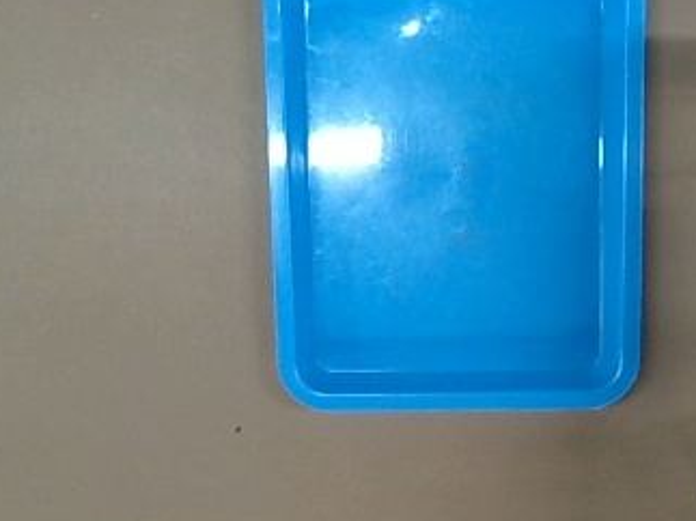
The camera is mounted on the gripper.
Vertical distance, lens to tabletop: 62.7 centimeters.
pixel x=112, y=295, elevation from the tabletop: 0.0 centimeters.
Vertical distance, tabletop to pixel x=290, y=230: 2.2 centimeters.
